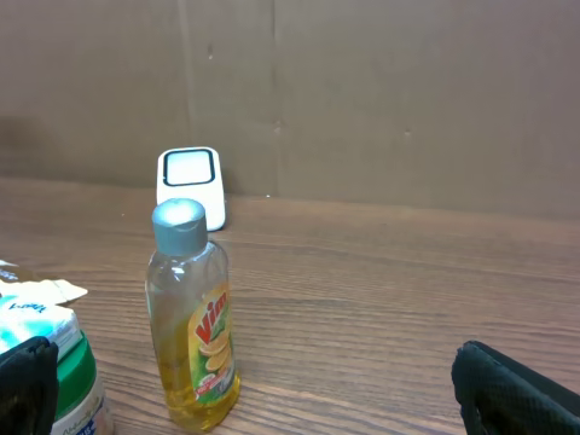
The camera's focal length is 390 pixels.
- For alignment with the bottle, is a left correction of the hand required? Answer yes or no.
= yes
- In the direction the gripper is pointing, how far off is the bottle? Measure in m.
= 0.122
